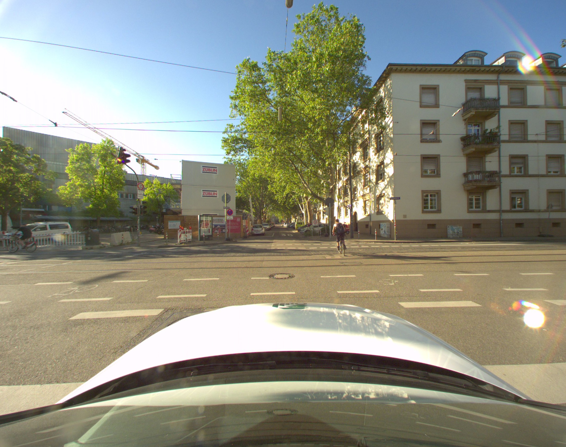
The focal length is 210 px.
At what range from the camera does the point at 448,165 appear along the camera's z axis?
19.0 metres

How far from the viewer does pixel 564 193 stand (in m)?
19.5

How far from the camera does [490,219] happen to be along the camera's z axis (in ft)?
63.0

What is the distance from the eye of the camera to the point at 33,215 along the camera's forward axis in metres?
38.0

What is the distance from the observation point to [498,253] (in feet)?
33.2

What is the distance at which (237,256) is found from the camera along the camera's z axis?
10.4m

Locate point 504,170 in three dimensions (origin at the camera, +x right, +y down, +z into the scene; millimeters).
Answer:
(19791, -4678, 19291)

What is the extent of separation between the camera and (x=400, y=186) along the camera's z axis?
62.0 feet

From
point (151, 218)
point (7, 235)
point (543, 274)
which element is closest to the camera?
point (543, 274)

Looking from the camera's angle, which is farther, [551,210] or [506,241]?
[551,210]

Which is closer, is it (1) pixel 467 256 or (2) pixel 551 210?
(1) pixel 467 256

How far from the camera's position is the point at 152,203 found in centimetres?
4890

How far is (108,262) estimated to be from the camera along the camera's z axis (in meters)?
9.09

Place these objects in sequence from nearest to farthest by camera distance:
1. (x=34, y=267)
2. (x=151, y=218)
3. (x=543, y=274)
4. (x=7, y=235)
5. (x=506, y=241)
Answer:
(x=543, y=274) → (x=34, y=267) → (x=506, y=241) → (x=7, y=235) → (x=151, y=218)

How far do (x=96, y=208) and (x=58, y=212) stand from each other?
2250 centimetres

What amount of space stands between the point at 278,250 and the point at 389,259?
6.27 meters

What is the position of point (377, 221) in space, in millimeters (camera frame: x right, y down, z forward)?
(9468, -101, 22179)

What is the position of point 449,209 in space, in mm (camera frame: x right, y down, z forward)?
(14639, -1130, 19057)

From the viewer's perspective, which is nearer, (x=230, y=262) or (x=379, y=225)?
(x=230, y=262)

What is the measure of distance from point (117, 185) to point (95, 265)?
37.3 meters

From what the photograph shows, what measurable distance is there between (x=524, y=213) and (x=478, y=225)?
4254 mm

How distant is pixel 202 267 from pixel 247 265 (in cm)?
161

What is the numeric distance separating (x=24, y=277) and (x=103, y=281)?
10.5 ft
